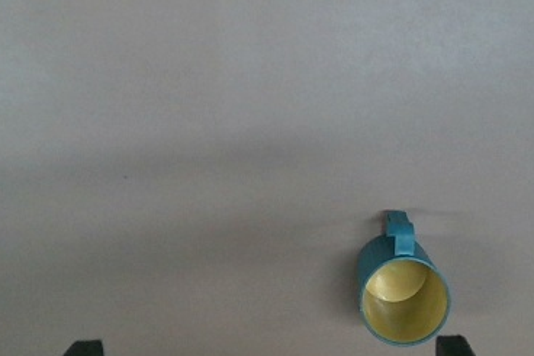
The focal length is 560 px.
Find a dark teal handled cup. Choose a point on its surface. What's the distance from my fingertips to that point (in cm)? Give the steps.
Where the fingertips would meet: pixel (273, 345), depth ≈ 16.4 cm
Dark teal handled cup: pixel (402, 289), depth ≈ 58.9 cm
Forward = object depth - fingertip depth = 58.9 - 16.4 = 42.5 cm
Right of the fingertips ≈ 10.7 cm
Down from the fingertips ≈ 9.7 cm
Straight-line distance = √(forward² + right² + down²) = √(42.5² + 10.7² + 9.7²) = 44.9 cm
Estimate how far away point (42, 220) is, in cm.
60.2
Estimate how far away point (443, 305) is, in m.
0.512
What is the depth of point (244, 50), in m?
0.574
